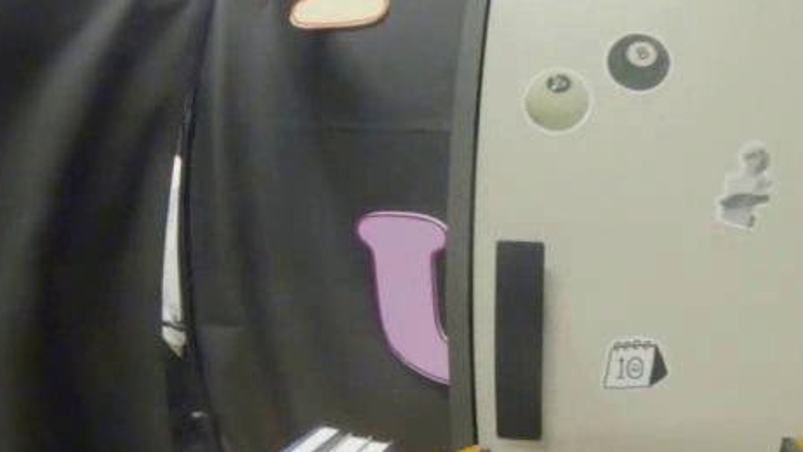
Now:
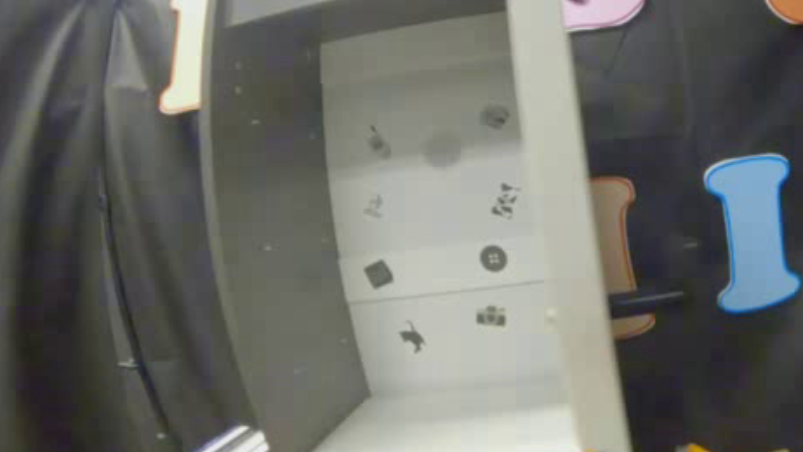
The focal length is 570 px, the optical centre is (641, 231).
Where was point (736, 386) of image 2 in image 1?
out of view
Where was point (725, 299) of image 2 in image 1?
out of view
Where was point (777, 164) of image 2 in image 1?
out of view
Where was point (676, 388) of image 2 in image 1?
out of view
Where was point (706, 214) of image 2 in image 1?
out of view
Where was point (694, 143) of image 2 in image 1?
out of view
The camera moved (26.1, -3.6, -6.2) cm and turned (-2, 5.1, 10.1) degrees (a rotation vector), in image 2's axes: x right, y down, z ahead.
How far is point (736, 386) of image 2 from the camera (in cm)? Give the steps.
In image 1: out of view, so can't triangulate
Depth ~ 107.6 cm
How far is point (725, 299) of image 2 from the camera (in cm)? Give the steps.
In image 1: out of view, so can't triangulate
Depth ~ 104.3 cm
